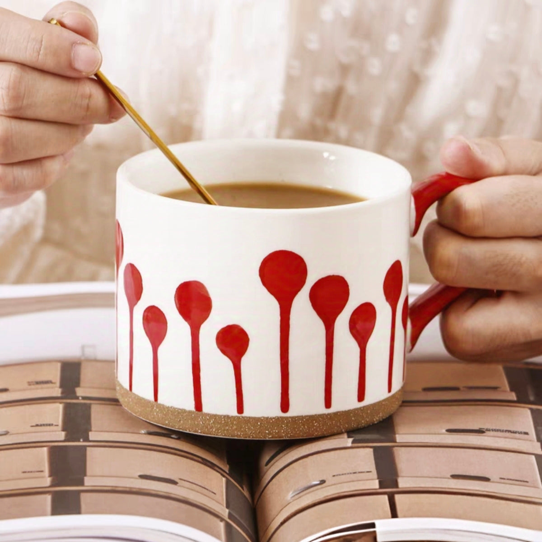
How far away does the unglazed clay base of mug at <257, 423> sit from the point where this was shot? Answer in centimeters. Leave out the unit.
37.2

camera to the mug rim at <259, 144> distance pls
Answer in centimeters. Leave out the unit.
41.8

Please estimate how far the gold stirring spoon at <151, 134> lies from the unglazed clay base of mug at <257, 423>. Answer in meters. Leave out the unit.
0.091

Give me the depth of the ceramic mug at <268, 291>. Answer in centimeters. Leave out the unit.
35.9

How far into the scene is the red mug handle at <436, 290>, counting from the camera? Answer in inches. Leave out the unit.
16.5

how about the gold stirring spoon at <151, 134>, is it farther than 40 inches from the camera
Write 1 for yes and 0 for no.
0

